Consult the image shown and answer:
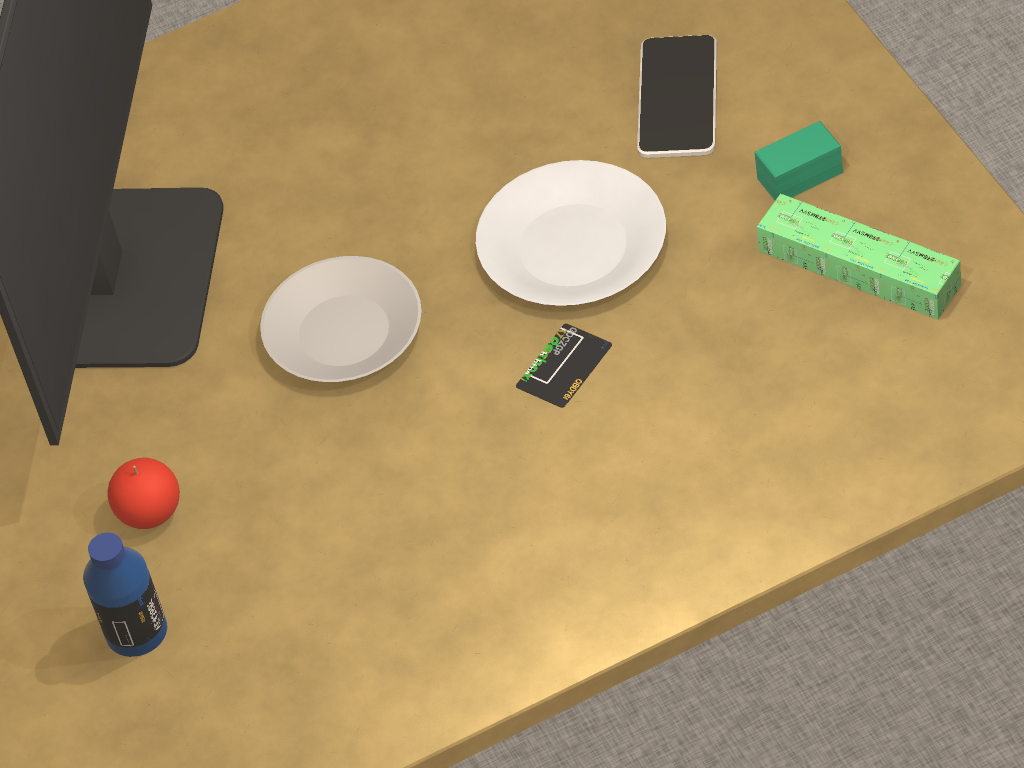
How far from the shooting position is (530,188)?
3.296 metres

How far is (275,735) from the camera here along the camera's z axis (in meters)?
2.962

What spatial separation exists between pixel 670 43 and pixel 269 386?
549 mm

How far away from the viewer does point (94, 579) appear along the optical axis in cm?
296.3

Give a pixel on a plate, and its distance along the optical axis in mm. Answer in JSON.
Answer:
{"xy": [570, 232], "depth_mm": 3272}

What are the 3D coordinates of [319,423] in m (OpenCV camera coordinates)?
(-0.178, 0.036, 3.170)

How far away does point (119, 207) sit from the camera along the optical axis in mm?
3357

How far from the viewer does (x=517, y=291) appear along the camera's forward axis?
10.537 feet

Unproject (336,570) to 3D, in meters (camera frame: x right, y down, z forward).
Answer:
(-0.157, 0.166, 3.063)

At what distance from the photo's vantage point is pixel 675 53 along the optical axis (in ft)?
11.137

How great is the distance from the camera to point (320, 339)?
3.228 metres

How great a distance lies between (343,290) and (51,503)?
0.346 m

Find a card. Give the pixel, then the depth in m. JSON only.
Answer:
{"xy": [564, 365], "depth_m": 3.175}

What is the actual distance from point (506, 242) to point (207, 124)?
36.0cm

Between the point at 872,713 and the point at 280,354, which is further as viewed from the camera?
the point at 872,713

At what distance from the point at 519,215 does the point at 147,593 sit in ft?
1.836

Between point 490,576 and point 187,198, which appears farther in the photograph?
point 187,198

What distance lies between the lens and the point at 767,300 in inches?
125.76
